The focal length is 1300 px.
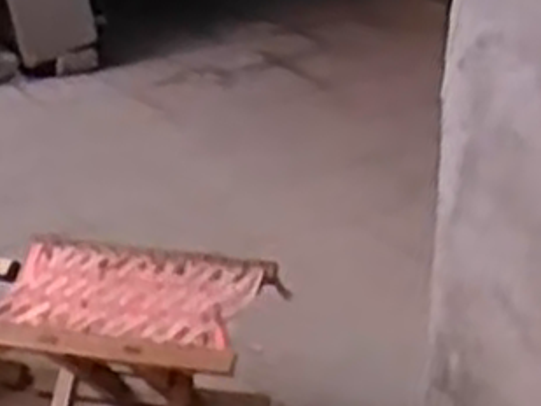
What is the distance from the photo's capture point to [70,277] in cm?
161.8

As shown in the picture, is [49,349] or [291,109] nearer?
[49,349]

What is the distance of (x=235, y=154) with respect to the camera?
8.781 ft

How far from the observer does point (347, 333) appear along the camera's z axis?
1.969 m

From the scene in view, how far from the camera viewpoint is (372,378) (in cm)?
186.2

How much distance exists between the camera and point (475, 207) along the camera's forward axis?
1470 millimetres

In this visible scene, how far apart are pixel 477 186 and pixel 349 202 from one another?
93.7cm

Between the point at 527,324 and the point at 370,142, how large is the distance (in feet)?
4.160

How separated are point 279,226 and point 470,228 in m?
0.859

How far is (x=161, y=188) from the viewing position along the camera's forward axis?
98.86 inches

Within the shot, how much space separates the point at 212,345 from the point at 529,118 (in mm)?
433

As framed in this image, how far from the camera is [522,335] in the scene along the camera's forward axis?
1.470m

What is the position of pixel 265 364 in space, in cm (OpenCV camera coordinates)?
(-0.8, 23.8, 189.9)

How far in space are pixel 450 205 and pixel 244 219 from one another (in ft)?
2.931

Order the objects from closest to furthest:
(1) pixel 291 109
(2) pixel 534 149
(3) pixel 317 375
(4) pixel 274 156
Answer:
(2) pixel 534 149, (3) pixel 317 375, (4) pixel 274 156, (1) pixel 291 109

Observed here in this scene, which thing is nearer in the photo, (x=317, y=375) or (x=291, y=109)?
(x=317, y=375)

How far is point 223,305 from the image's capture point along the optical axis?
5.156ft

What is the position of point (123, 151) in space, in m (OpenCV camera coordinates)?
(-0.305, -0.107, 2.696)

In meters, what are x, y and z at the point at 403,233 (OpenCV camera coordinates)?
(0.231, 0.054, 2.270)

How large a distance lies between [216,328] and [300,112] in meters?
1.466

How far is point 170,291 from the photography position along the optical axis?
158.6 cm

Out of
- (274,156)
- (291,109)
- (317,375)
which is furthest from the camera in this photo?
(291,109)
